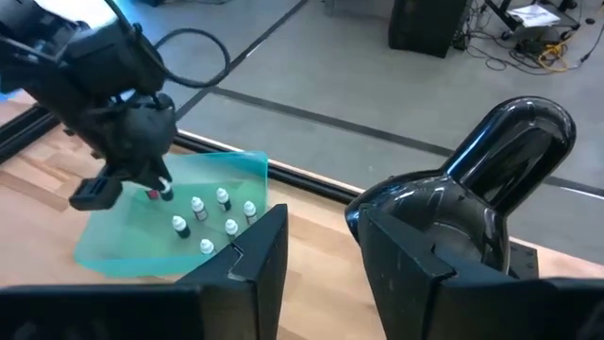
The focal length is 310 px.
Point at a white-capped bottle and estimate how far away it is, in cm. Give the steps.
Pixel: (179, 223)
Endpoints: (175, 215), (186, 237)
Size in pixels = √((186 − 175)² + (237 − 215)²) = 25 px
Physical size ≈ 3.9 cm
Depth = focal length × physical size / size in pixels = 310 × 3.9 / 25 = 48.4 cm
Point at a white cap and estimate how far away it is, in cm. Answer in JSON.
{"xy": [231, 227], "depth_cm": 45.6}
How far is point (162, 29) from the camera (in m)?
2.86
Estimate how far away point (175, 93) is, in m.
2.18
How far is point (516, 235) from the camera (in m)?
1.43
